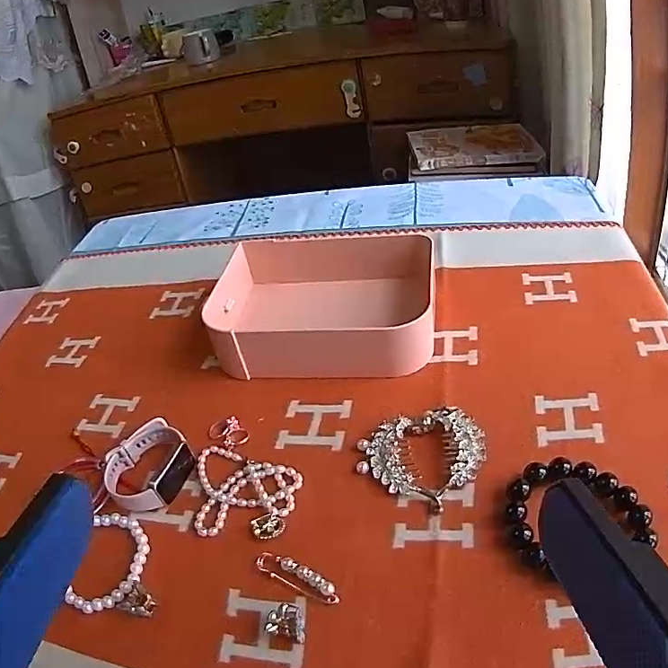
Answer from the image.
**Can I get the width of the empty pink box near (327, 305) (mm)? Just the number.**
188

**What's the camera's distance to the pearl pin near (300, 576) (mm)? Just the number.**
282

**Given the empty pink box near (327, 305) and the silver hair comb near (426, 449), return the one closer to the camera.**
silver hair comb

